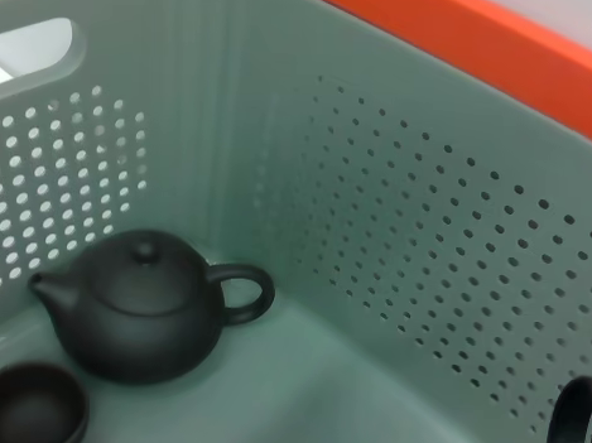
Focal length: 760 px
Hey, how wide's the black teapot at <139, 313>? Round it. 0.08m.
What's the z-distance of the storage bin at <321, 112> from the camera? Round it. 0.32m.
